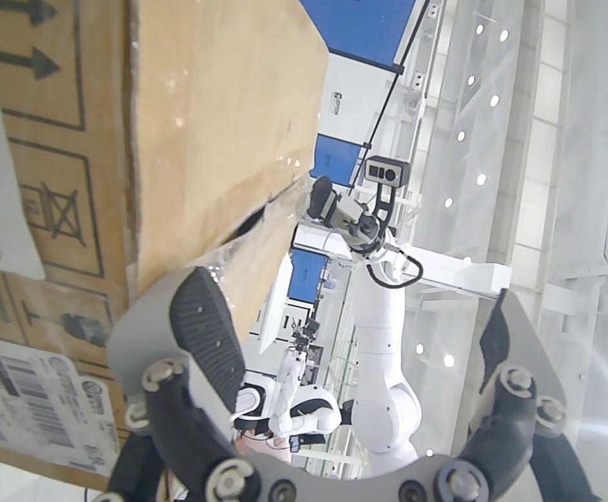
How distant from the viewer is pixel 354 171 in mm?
4964

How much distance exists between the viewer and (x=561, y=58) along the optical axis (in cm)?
624.4

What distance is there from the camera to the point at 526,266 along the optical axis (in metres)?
6.29

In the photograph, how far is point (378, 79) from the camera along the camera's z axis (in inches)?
120.76

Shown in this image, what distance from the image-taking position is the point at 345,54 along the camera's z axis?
116.18 inches

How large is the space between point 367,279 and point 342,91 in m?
3.37

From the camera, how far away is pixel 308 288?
8.08m

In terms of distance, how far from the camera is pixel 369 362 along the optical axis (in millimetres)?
563

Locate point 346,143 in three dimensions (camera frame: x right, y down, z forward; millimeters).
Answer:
(578, -1459, 4293)

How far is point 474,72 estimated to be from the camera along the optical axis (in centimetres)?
771.3

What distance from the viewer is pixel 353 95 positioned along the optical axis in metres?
3.39

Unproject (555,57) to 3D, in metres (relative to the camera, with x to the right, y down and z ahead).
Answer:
(5.573, -4.420, 6.250)

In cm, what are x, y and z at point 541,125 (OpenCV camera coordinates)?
(518.4, -282.2, 624.4)

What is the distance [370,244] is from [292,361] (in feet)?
5.02
